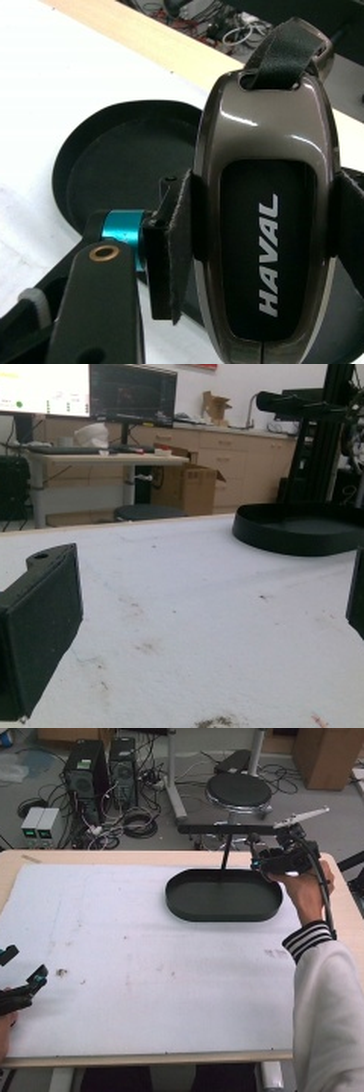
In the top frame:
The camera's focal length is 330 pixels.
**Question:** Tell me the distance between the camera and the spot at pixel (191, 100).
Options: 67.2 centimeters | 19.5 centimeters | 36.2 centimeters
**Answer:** 36.2 centimeters

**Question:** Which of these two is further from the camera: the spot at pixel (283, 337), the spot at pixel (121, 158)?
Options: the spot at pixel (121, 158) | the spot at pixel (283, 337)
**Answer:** the spot at pixel (121, 158)

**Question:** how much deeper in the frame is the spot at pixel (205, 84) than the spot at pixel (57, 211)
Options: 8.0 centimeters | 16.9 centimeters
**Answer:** 8.0 centimeters

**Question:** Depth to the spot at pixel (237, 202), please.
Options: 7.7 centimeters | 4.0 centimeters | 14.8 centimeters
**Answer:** 7.7 centimeters

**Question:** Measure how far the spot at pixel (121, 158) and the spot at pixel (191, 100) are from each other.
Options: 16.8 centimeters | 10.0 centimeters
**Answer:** 10.0 centimeters

